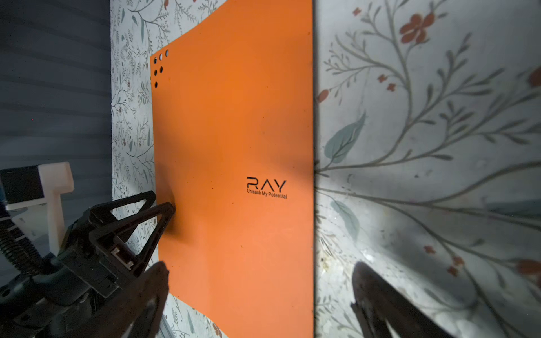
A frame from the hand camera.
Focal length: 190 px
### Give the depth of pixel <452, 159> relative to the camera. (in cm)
8.4 cm

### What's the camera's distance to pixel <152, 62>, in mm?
293 mm

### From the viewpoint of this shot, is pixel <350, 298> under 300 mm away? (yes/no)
Yes

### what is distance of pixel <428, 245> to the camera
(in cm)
9.1 cm

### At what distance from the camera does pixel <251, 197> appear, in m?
0.167 m

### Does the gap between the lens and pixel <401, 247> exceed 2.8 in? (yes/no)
Yes

